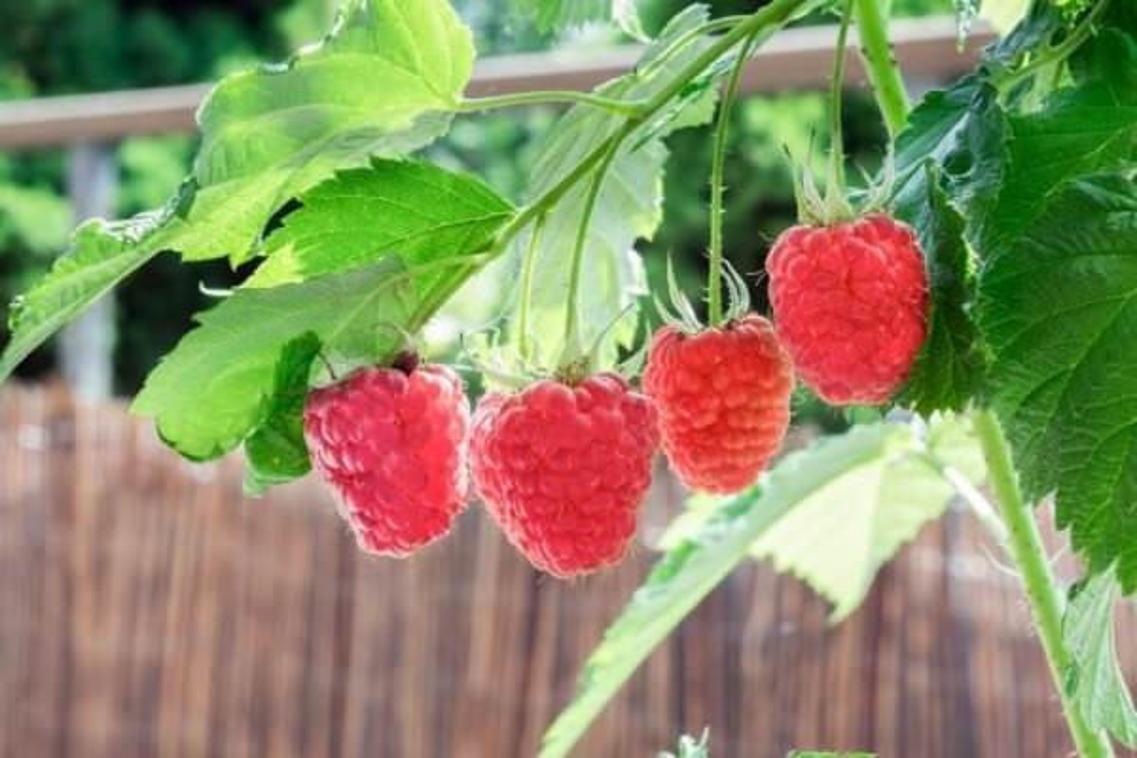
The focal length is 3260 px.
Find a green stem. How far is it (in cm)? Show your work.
Position in the image: (719, 184)
Edge pixels: (707, 321), (749, 40)
Span in the image = sqrt((749 - 707)^2 + (321 - 40)^2) = 284 px
Real span ≈ 3.4 cm
Distance from the camera = focal length * real span / span in the image = 3260 * 3.4 / 284 = 39.0 cm
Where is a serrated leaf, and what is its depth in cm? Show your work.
Position in the image: (254, 345)
Edge pixels: (146, 415), (406, 271)
Span in the image = sqrt((406 - 146)^2 + (415 - 271)^2) = 297 px
Real span ≈ 3.5 cm
Distance from the camera = focal length * real span / span in the image = 3260 * 3.5 / 297 = 38.4 cm
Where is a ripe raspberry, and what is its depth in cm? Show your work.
Position in the image: (565, 469)
Edge pixels: (565, 385), (567, 577)
Span in the image = sqrt((567 - 565)^2 + (577 - 385)^2) = 192 px
Real span ≈ 2.3 cm
Distance from the camera = focal length * real span / span in the image = 3260 * 2.3 / 192 = 39.1 cm
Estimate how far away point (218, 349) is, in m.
0.39
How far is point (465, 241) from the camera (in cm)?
40.1
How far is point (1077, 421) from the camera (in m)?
0.37
